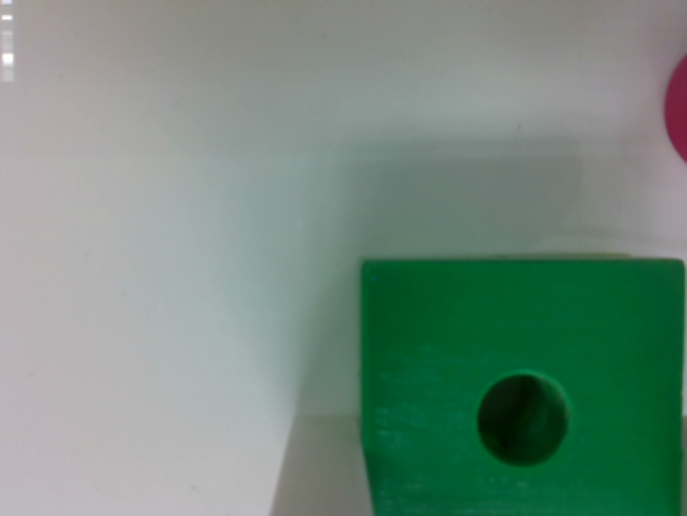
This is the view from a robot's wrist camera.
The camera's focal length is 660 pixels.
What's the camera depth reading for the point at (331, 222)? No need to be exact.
151mm.
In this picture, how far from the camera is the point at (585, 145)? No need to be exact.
153mm.
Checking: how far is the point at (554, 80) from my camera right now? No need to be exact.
151mm.
